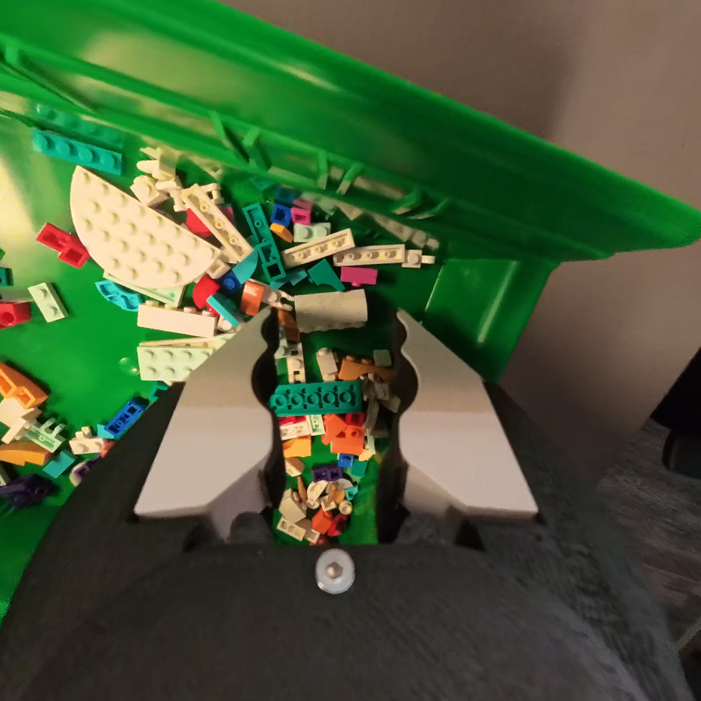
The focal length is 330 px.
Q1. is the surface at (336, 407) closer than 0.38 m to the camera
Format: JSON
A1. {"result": true}

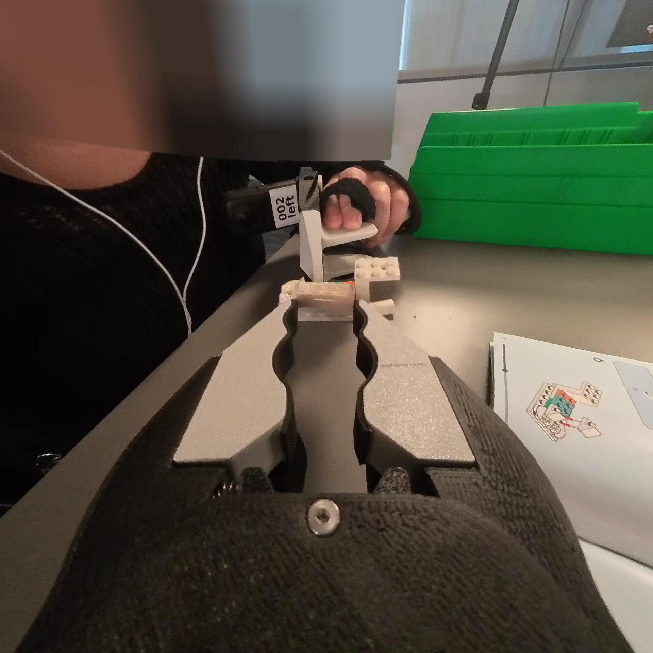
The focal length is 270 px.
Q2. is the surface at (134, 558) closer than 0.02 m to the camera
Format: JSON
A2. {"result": false}

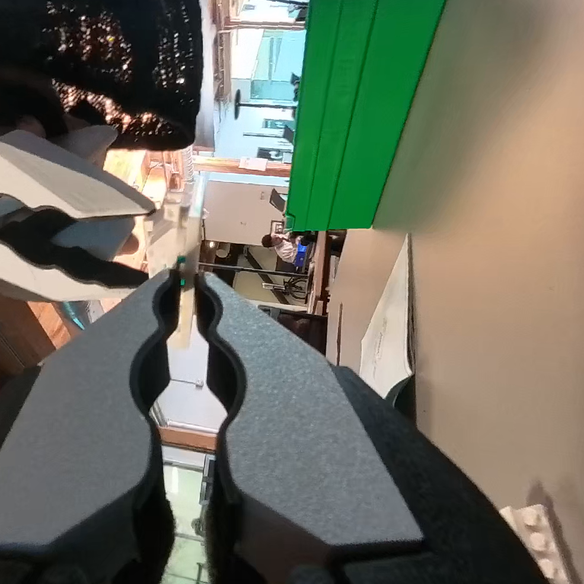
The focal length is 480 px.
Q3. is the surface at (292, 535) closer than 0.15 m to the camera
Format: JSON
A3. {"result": true}

